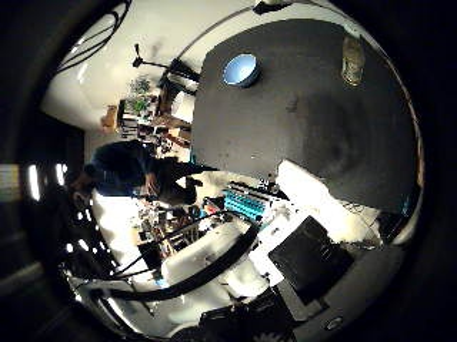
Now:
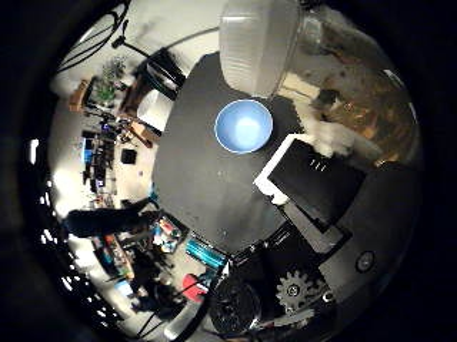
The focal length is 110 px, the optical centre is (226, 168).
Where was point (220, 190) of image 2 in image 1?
[240, 119]
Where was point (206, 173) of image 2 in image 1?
[228, 114]
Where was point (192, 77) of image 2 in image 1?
[204, 68]
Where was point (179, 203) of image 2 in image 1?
[212, 148]
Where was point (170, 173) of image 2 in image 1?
[203, 130]
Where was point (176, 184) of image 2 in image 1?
[208, 135]
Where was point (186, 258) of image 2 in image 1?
hidden
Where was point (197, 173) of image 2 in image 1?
[222, 117]
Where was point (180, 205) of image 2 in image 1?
[213, 149]
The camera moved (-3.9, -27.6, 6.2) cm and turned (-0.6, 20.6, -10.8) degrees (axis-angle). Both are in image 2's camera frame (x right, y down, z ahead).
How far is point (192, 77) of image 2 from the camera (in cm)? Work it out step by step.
Match in image 1: (204, 68)
Lens distortion: too large to triangulate
Estimated depth ~ 45.3 cm
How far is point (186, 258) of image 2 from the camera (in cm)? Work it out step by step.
Match in image 1: hidden, so can't triangulate
Estimated depth ~ 137.3 cm
